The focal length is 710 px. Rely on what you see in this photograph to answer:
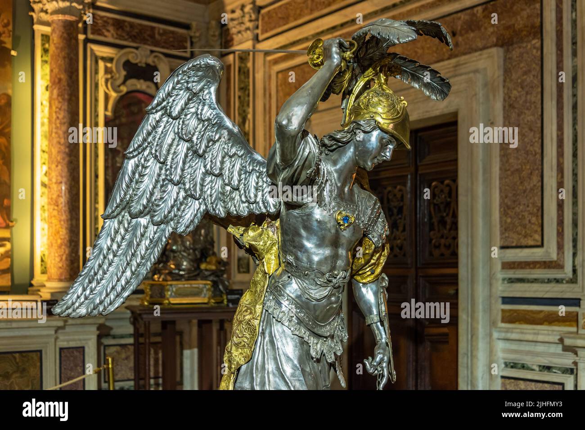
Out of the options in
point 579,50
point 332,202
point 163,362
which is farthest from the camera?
point 163,362

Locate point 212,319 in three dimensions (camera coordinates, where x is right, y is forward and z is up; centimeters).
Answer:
(-78, 697, -103)

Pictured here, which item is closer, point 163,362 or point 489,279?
point 489,279

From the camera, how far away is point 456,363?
19.0 feet

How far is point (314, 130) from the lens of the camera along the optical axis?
22.4 feet

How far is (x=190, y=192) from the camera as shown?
310 centimetres

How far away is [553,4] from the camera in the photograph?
489cm

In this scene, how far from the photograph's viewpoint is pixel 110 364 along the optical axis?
5.07m

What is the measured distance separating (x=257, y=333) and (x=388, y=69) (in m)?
1.28

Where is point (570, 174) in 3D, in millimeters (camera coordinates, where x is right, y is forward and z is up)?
(1860, 4766, 271)

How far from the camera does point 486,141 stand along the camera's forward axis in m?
5.32

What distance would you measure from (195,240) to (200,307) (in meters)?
0.71

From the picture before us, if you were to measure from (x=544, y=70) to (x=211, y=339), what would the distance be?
4188 millimetres

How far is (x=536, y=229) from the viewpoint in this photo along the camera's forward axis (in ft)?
16.4

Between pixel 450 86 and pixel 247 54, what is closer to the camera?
pixel 450 86

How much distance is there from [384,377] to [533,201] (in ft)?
7.92

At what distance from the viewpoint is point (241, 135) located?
312 cm

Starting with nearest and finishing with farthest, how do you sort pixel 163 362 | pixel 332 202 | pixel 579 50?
pixel 332 202 < pixel 579 50 < pixel 163 362

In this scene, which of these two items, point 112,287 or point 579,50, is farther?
point 579,50

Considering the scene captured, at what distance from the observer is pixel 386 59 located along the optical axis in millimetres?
3041

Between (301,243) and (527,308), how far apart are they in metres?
2.66

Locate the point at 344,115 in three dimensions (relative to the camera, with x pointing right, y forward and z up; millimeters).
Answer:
(228, 3107, 435)

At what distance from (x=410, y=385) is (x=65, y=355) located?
10.3 ft
